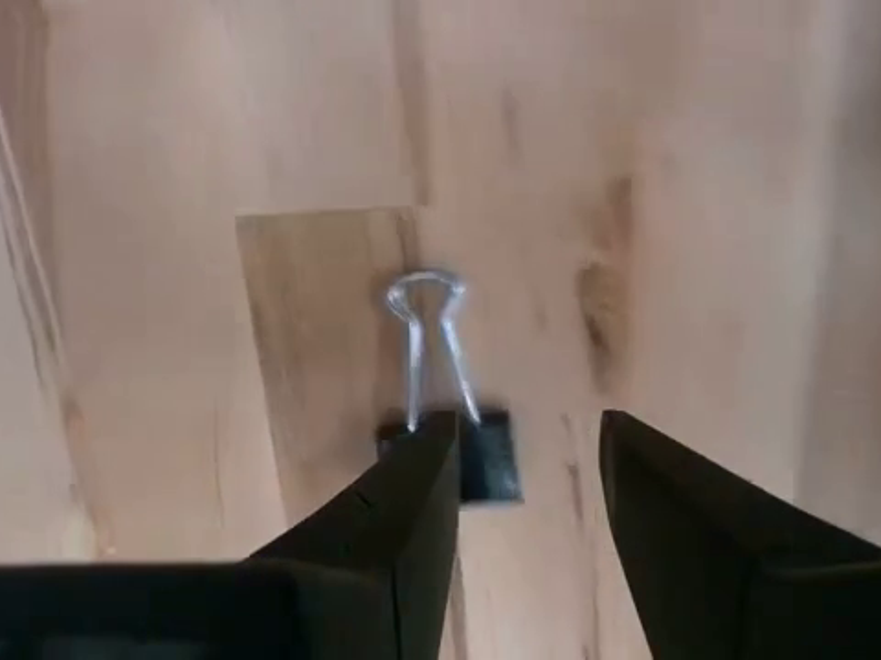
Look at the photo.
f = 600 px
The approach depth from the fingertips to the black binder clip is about 2.9 cm.
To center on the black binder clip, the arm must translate left.
